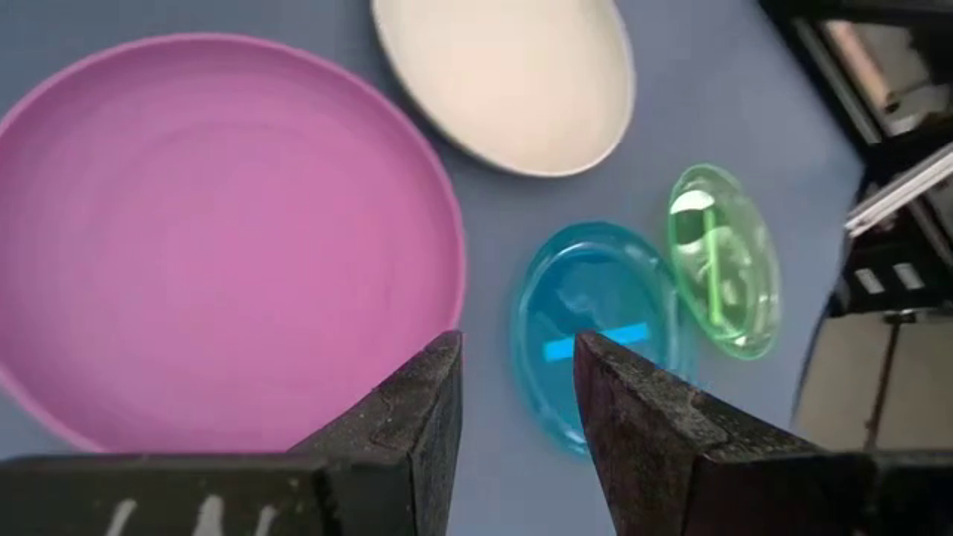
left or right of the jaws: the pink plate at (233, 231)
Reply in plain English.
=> To bring the tool in line with the pink plate at (233, 231), nudge it left.
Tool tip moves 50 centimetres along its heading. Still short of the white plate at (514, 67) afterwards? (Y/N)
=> N
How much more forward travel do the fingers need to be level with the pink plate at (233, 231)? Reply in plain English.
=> Looking down the gripper's axis, the fingertips are behind the pink plate at (233, 231) by 11.1 centimetres.
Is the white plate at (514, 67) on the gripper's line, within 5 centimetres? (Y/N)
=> N
